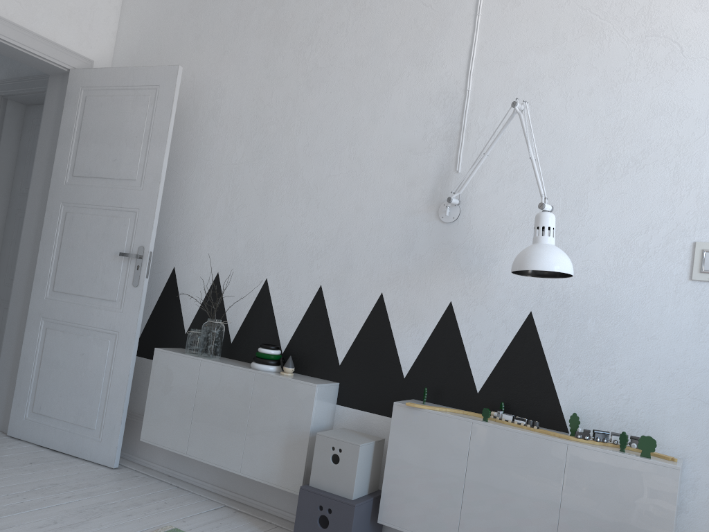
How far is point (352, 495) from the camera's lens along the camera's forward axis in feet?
7.49

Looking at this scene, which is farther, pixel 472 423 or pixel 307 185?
pixel 307 185

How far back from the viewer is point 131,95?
3259 mm

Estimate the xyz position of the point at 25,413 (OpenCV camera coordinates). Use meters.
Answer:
(-1.77, 0.77, 3.31)

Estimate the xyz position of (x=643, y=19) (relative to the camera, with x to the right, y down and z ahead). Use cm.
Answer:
(104, -91, 222)

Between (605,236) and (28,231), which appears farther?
(28,231)

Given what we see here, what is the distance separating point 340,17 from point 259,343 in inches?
62.7

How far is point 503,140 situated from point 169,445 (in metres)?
2.03

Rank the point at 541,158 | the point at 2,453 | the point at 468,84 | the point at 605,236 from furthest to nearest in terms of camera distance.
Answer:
the point at 2,453, the point at 468,84, the point at 541,158, the point at 605,236

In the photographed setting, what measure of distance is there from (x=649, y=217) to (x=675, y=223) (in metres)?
0.08

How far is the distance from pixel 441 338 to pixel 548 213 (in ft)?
2.25

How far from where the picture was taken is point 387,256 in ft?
8.61

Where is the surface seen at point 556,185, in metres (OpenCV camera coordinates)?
(0.76, -0.32, 2.30)

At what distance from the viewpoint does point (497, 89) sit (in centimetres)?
246

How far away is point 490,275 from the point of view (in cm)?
239

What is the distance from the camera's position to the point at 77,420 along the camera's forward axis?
3.16 m

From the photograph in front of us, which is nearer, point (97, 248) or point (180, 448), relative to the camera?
point (180, 448)

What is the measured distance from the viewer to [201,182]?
10.6ft

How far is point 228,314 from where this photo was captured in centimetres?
303

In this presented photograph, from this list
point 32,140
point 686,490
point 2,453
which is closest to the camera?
point 686,490

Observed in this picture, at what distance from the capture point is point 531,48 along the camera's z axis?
7.92ft

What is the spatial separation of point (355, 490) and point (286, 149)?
1.60m

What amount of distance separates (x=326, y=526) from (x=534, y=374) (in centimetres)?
106
